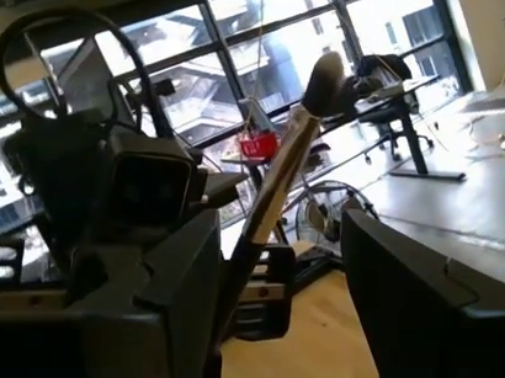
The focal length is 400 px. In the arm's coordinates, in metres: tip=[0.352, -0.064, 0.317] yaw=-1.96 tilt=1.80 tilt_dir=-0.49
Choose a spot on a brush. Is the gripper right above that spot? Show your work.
Brush: at (272, 212)
Where the gripper would land: (287, 224)
Gap right in the picture ≈ -0.003 m
Gap up in the picture ≈ -0.001 m
Picture right, in the arm's axes = (cos(yaw), sin(yaw)) = (cos(-1.96), sin(-1.96)) = (-0.379, -0.925)
Picture up, in the arm's axes = (-sin(yaw), cos(yaw)) = (0.925, -0.379)
Move = gap right × picture right + gap up × picture up = -0.003 × (-0.379, -0.925) + (-0.001) × (0.925, -0.379) = (0.000, 0.003) m
Goal = tip + move = (0.352, -0.064) + (0.000, 0.003) = (0.352, -0.061) m
Length of the move = √(0.000² + 0.003²) = 0.003 m
Lined up (within 0.02 m)? 0.003 < 0.02, so yes
